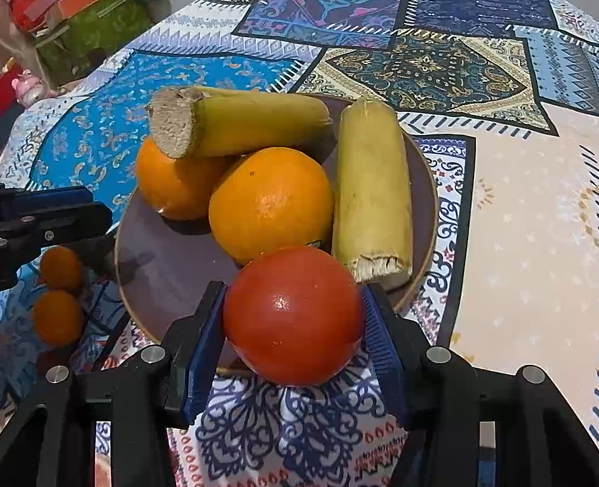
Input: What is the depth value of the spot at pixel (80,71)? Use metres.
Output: 1.09 metres
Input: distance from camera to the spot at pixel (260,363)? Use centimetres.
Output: 10 centimetres
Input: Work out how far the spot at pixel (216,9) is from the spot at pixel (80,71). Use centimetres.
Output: 118 centimetres
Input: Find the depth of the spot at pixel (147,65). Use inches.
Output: 14 inches
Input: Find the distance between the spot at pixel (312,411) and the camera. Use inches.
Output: 5 inches
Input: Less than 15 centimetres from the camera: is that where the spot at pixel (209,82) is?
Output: no
